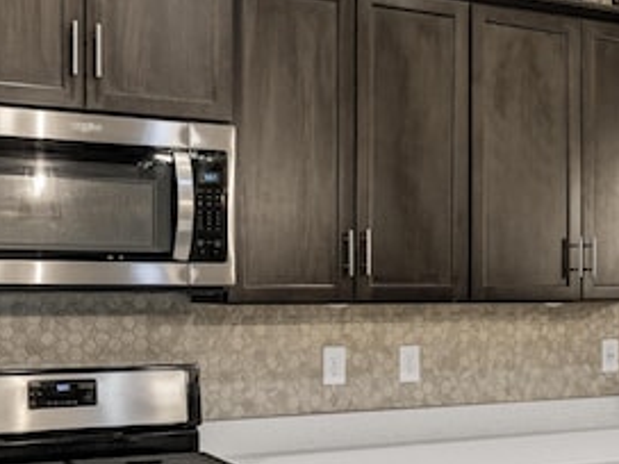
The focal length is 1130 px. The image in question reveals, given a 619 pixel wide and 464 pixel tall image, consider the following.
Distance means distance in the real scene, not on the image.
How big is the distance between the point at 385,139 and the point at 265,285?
55 cm

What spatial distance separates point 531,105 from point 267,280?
1.02 metres

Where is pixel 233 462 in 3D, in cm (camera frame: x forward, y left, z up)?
(315, 21, -64)

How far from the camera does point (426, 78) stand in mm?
3313

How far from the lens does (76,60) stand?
2822 mm

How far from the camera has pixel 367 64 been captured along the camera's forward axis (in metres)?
3.23

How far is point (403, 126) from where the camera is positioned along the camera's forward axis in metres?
3.28

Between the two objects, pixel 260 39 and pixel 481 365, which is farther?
pixel 481 365

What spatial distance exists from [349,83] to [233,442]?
42.8 inches

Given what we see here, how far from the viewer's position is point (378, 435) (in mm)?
3506

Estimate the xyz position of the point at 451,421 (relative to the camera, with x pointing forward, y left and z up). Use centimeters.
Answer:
(362, -46, -61)

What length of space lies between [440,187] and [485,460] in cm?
80

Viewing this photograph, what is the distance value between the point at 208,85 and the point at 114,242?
1.52 ft

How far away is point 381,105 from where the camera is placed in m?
3.25

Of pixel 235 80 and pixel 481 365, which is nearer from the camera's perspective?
pixel 235 80

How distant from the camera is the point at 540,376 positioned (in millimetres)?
3793

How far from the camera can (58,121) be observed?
2.80 metres

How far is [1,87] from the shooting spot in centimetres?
275

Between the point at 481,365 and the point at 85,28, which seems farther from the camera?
the point at 481,365

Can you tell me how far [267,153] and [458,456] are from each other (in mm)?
1025

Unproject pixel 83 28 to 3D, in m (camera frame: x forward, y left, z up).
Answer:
(2.83, 0.54, 0.49)
